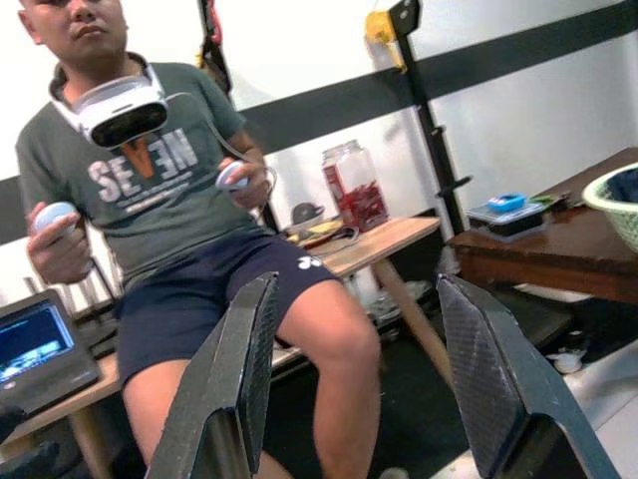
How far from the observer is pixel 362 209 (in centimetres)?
105.5

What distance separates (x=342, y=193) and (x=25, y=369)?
2.561ft

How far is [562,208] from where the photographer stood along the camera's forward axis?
791 mm

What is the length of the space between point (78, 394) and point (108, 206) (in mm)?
342

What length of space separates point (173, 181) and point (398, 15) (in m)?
1.234

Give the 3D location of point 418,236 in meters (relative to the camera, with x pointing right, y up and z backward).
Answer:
(0.224, -0.008, -0.913)

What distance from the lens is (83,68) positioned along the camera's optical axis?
0.684 meters

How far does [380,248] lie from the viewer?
2.928ft

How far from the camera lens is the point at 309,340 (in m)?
0.649

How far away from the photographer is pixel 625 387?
1124 millimetres

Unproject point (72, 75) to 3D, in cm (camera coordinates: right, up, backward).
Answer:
(-43.3, 27.4, -70.4)

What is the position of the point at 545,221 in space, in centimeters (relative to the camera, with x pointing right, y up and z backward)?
(42.7, 2.1, -75.6)

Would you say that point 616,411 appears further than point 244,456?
Yes

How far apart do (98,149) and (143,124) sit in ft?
0.318

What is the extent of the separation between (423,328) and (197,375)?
1004mm

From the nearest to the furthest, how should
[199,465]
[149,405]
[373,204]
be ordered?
[199,465]
[149,405]
[373,204]

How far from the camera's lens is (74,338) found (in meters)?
0.810

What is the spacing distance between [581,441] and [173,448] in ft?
0.205

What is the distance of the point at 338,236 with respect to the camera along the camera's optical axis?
1092mm

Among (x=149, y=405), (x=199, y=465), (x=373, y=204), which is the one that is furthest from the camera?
(x=373, y=204)

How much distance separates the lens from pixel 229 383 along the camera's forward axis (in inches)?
2.79

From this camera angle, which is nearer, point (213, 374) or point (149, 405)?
point (213, 374)

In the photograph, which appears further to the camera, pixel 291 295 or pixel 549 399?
pixel 291 295
